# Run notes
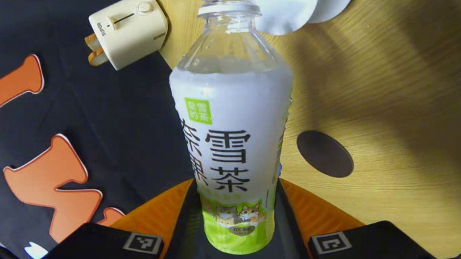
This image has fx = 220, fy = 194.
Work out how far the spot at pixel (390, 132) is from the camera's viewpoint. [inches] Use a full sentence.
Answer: From the lens, the spot at pixel (390, 132) is about 5.9 in away.
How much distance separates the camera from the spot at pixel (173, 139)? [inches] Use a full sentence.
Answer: From the lens, the spot at pixel (173, 139) is about 21.5 in away.
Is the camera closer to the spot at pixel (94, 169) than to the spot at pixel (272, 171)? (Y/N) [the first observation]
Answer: N.
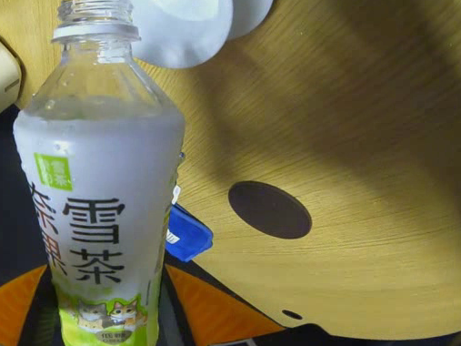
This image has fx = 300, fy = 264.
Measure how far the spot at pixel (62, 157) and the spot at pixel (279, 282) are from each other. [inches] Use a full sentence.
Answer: The real-world distance between the spot at pixel (62, 157) and the spot at pixel (279, 282) is approximately 14.8 in.
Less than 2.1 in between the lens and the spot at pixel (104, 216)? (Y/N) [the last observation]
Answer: N.
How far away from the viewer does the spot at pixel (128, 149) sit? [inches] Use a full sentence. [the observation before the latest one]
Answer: The camera is separated from the spot at pixel (128, 149) by 19.7 in.
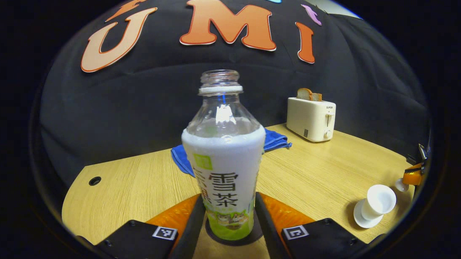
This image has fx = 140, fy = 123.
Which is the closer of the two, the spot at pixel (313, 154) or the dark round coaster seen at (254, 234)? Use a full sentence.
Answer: Between the dark round coaster seen at (254, 234) and the spot at pixel (313, 154), the nearer to the camera turns out to be the dark round coaster seen at (254, 234).
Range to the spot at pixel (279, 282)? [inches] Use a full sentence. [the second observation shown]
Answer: The distance from the camera to the spot at pixel (279, 282) comes out to 14.9 in.
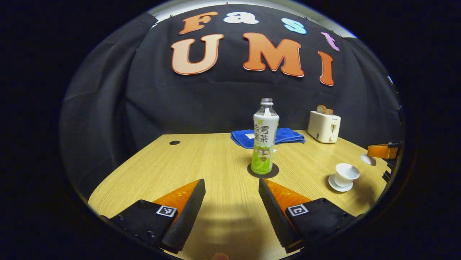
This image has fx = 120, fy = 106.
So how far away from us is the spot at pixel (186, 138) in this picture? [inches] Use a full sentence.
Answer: The camera depth at the spot at pixel (186, 138) is 21.0 in.
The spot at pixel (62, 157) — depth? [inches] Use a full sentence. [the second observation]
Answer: The spot at pixel (62, 157) has a depth from the camera of 2.7 in.
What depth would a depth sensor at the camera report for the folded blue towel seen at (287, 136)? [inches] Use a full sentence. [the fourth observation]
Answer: The camera is separated from the folded blue towel seen at (287, 136) by 19.9 in.
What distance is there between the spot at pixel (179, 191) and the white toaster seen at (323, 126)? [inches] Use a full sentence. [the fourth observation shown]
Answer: The white toaster seen at (323, 126) lies at a distance from the spot at pixel (179, 191) of about 23.6 in.
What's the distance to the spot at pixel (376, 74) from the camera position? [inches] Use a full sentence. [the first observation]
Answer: Along the camera's viewing axis, the spot at pixel (376, 74) is 5.2 in out.
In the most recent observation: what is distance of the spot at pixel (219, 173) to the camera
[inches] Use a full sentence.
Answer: The distance from the camera to the spot at pixel (219, 173) comes out to 11.6 in.
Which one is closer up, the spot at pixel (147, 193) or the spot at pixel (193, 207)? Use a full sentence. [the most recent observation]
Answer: Between the spot at pixel (147, 193) and the spot at pixel (193, 207), the lens is nearest to the spot at pixel (193, 207).
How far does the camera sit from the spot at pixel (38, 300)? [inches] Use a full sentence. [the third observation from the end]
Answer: Measured from the camera, the spot at pixel (38, 300) is 3.6 in away.
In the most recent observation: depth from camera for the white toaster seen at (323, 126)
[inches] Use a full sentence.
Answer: The white toaster seen at (323, 126) is at a depth of 16.6 in.
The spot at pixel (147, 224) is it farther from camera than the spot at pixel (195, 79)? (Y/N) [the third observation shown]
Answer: N.
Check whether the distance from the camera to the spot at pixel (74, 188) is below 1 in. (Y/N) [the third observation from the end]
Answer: N.
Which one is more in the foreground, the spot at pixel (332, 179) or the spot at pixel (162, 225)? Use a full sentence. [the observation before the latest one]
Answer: For the spot at pixel (332, 179) versus the spot at pixel (162, 225), closer to the camera is the spot at pixel (162, 225).
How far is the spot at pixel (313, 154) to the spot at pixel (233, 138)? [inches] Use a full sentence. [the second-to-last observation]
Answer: The spot at pixel (313, 154) and the spot at pixel (233, 138) are 13.7 in apart.
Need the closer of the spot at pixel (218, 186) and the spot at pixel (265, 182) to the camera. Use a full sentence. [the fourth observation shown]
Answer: The nearer to the camera, of the spot at pixel (218, 186) and the spot at pixel (265, 182), is the spot at pixel (265, 182).
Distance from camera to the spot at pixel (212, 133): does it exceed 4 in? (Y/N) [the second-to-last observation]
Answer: N.
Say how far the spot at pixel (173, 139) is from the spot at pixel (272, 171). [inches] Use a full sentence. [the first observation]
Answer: A string stretched from the spot at pixel (173, 139) to the spot at pixel (272, 171) would measure 18.4 in.
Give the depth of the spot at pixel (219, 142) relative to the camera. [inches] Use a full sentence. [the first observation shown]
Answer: The spot at pixel (219, 142) is at a depth of 3.6 in.
